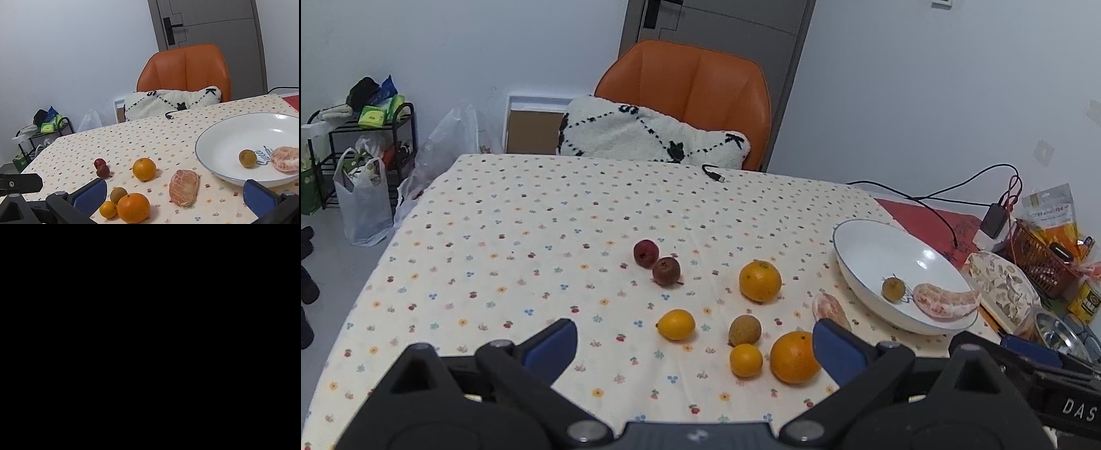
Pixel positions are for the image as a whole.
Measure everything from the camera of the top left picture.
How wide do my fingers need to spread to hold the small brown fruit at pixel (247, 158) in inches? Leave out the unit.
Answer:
1.1
